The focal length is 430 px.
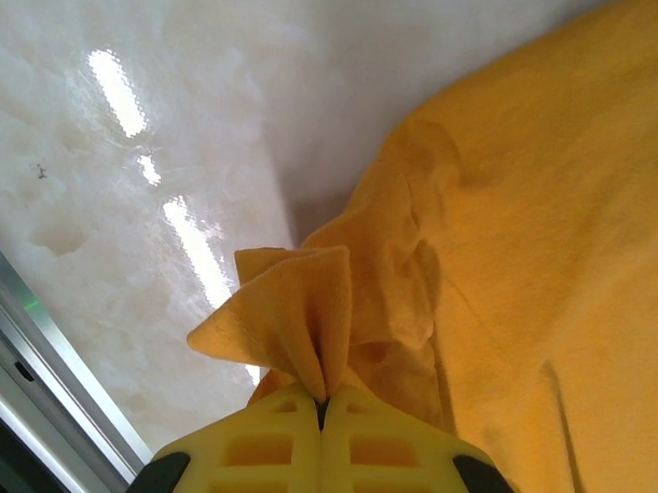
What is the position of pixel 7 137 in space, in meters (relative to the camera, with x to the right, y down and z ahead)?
(-0.099, -0.033, 0.127)

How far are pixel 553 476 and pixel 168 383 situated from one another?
176 millimetres

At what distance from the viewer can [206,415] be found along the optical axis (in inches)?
7.15

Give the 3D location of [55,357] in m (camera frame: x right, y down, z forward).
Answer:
(-0.127, 0.052, 0.191)

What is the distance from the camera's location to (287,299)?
0.095 m

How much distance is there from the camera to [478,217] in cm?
14.0

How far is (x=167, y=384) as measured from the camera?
173 mm

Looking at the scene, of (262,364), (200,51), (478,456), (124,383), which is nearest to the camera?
(478,456)

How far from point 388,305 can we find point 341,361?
2.15 inches

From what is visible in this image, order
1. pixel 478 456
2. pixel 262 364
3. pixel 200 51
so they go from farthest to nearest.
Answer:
pixel 200 51 > pixel 262 364 > pixel 478 456

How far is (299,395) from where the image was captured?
0.085 meters

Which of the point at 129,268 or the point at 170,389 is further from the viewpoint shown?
the point at 170,389

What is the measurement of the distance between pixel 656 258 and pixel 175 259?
16.6 cm

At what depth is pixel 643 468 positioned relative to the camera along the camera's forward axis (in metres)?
0.188

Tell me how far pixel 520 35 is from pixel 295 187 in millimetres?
78

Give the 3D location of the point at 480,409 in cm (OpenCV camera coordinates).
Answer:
(6.1, 6.5, 17.0)

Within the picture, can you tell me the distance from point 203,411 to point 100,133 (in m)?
0.120

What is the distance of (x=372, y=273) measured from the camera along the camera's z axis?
0.136 m

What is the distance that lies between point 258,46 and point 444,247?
0.280ft

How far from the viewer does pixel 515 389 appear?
166mm

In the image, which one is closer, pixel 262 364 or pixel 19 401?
pixel 262 364

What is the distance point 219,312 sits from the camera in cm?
9.7

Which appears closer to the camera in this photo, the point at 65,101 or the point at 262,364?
the point at 262,364
